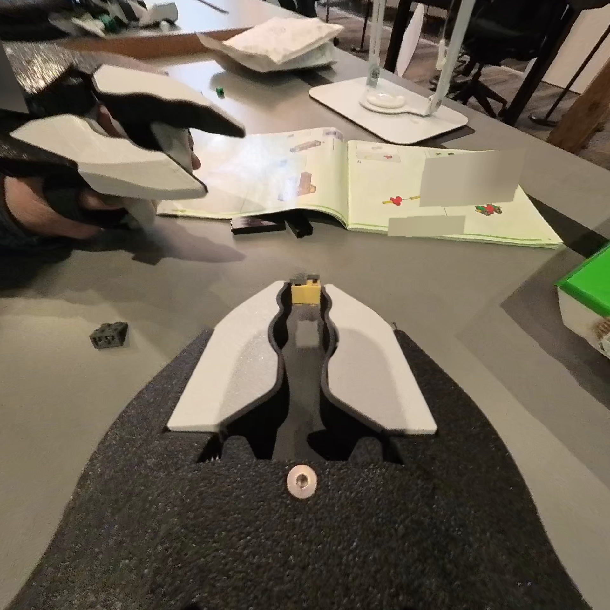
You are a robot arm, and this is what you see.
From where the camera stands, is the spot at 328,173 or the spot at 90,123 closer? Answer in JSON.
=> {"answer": "spot at 90,123"}
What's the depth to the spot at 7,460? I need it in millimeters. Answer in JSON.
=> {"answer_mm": 135}
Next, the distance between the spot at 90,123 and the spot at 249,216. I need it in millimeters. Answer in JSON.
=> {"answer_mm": 127}
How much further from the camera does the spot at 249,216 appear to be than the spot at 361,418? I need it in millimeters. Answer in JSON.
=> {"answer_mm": 180}
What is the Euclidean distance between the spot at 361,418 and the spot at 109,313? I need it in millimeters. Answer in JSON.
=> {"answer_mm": 201}
